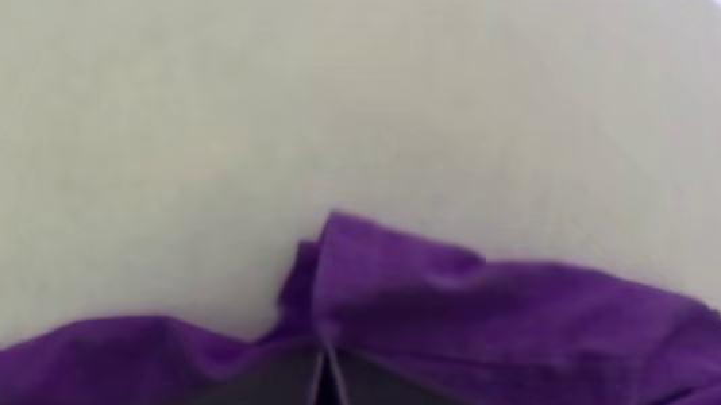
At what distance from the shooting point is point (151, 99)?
0.584ft

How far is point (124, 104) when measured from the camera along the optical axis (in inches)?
6.88

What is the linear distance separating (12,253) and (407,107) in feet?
0.591

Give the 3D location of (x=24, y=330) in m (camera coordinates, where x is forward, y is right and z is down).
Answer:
(0.143, -0.131, 0.048)

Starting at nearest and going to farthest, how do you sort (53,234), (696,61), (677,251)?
(53,234), (677,251), (696,61)

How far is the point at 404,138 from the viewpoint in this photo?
20.0cm

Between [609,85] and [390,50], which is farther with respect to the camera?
[609,85]

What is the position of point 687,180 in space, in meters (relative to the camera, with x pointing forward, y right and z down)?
(0.247, 0.212, -0.019)

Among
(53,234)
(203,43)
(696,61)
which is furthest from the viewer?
(696,61)

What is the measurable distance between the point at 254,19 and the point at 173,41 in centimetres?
3.8

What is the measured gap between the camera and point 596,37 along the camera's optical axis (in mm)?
253

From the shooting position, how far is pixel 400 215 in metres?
0.191

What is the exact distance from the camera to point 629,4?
0.275m

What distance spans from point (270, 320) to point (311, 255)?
0.029m

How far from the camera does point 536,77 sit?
22.9 centimetres

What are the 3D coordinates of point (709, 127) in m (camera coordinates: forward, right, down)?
(0.270, 0.258, -0.060)

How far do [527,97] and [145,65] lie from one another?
182 mm

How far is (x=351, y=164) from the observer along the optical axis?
0.192 metres

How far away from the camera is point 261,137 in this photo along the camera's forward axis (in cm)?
18.5

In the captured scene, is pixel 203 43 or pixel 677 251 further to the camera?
pixel 677 251

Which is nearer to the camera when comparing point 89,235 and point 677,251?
point 89,235

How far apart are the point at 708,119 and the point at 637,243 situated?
0.145m

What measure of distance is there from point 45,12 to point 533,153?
0.816 feet
